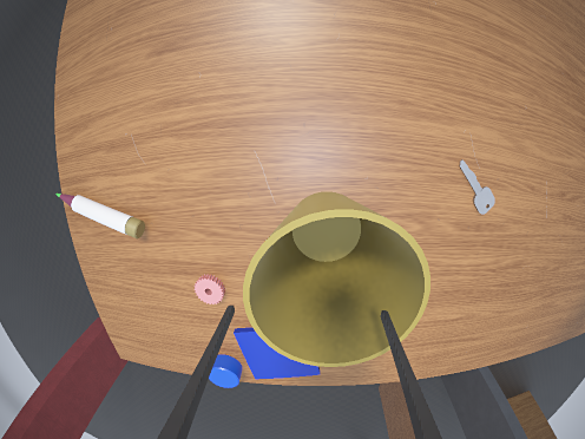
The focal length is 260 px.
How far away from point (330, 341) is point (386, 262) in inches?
2.29

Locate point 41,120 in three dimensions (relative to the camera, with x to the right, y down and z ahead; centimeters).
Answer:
(-153.2, -65.2, 96.4)

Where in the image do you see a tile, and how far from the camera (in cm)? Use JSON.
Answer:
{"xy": [269, 359], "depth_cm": 24.3}

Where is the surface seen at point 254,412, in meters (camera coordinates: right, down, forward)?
(-0.306, 1.436, 1.532)

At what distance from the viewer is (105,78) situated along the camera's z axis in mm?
172

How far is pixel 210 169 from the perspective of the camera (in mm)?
194

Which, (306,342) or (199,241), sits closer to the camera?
(306,342)

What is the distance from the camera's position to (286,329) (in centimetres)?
13.1

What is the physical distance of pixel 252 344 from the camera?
0.777 ft

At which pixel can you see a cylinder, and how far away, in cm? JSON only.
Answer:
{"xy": [225, 372], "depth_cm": 23.4}

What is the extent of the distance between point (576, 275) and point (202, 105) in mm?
498

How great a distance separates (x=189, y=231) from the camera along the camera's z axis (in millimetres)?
211

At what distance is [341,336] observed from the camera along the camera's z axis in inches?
5.32

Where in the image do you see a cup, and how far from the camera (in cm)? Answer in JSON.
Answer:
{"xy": [335, 282], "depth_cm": 18.1}

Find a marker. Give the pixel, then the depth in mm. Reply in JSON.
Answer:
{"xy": [105, 215], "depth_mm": 195}

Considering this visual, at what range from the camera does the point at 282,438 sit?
1662 millimetres

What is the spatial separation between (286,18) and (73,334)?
100.13 inches

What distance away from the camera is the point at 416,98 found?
0.547 ft

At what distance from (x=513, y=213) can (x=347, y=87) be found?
0.195 metres

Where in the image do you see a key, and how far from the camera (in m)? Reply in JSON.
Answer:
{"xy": [480, 192], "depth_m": 0.180}

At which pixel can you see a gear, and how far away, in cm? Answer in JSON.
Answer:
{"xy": [205, 286], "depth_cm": 21.8}

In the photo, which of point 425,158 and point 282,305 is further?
point 425,158

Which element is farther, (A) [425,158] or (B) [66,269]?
(B) [66,269]
